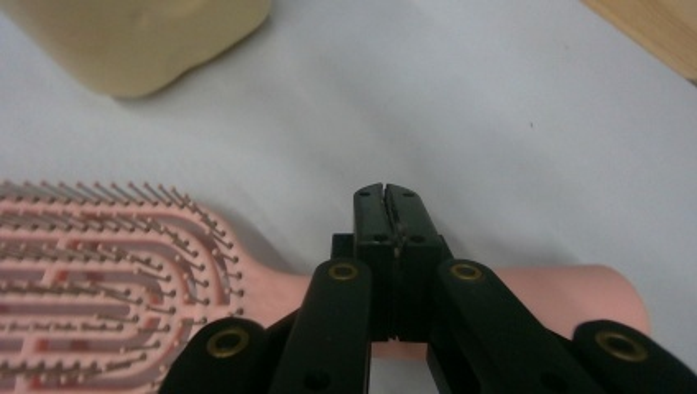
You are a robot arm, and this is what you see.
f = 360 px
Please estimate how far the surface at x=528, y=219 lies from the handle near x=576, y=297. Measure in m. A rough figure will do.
0.04 meters

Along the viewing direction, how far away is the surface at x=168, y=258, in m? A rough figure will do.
0.09 meters

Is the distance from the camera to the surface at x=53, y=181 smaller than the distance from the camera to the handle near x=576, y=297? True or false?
false

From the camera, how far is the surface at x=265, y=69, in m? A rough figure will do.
0.14 meters

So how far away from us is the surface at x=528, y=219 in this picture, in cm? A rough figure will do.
13 centimeters

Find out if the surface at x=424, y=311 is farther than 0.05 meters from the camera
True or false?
true

